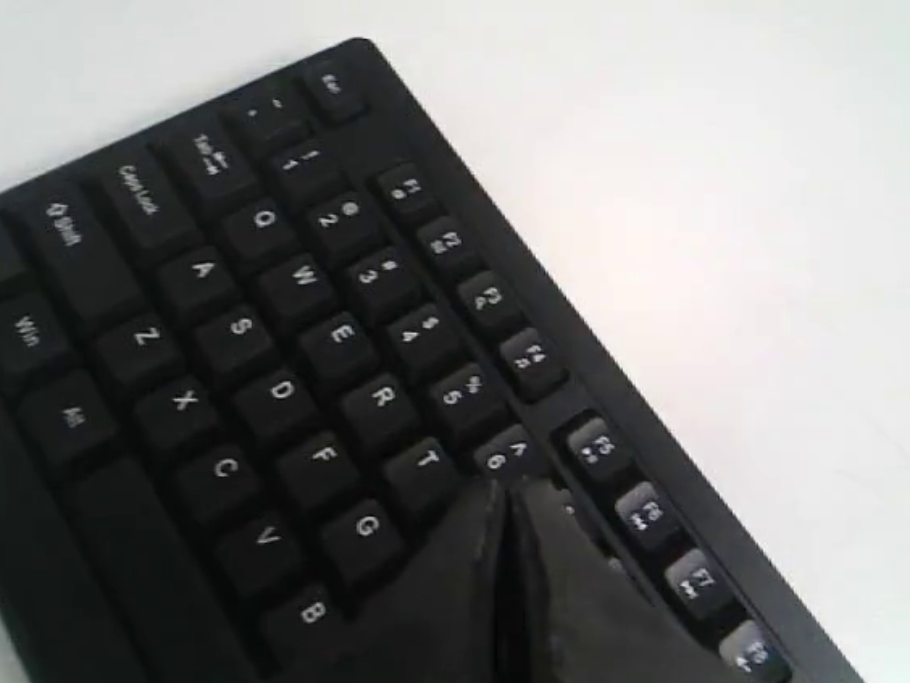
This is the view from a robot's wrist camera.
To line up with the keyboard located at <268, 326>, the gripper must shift left.
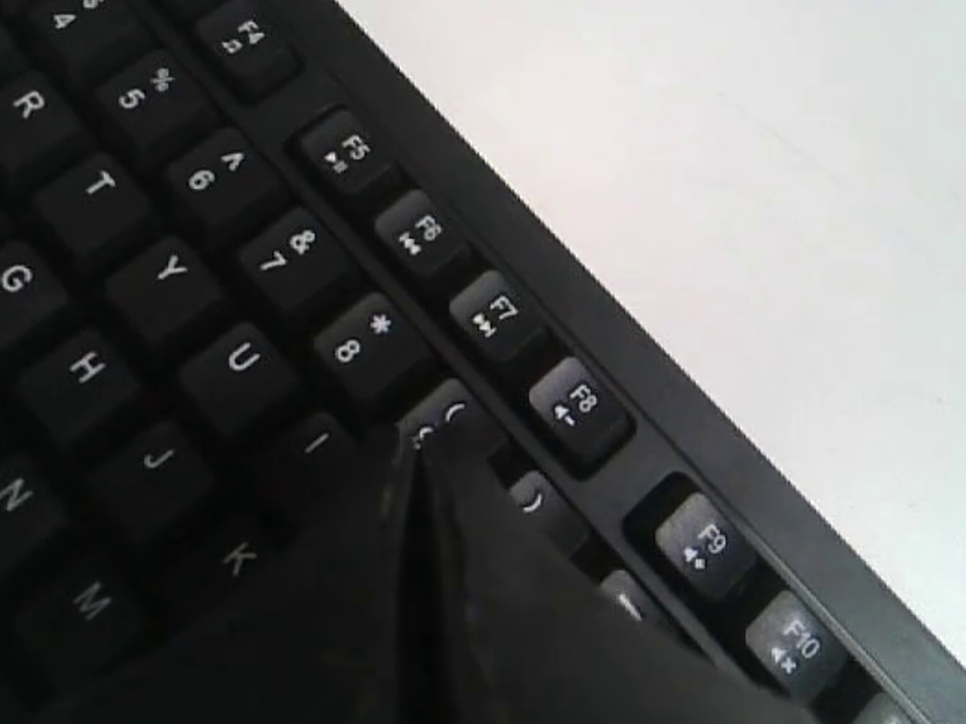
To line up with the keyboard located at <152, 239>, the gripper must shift left.
